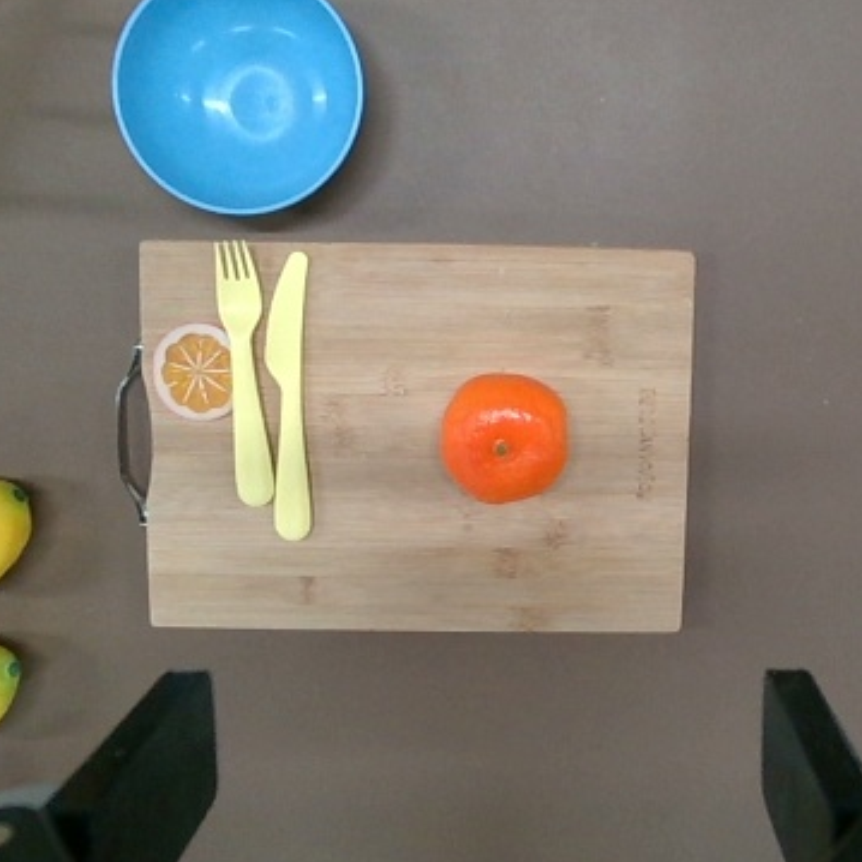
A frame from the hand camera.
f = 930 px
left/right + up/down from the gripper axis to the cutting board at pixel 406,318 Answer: Left by 7.6 cm and up by 4.0 cm.
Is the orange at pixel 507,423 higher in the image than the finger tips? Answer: Yes.
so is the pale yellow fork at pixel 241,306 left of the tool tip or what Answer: Yes.
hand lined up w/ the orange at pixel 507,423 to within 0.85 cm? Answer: No.
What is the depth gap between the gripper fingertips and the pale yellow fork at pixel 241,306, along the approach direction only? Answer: 38.9 cm.
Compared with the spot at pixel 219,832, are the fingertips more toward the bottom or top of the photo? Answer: Top.
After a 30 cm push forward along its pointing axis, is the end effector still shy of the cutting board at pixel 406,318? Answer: Yes.
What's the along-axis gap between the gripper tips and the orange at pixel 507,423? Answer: 34.5 cm.
